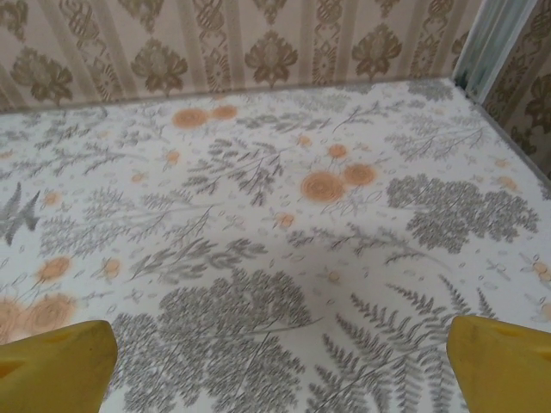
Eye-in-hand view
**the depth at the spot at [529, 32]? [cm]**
I'd estimate 39.8 cm.

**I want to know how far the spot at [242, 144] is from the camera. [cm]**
It's about 36.1 cm away.

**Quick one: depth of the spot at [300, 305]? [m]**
It's 0.245 m away.

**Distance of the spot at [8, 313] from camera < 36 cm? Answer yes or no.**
yes

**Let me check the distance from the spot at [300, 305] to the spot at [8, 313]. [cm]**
approx 21.1 cm

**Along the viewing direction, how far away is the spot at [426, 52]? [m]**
I'd estimate 0.459 m.

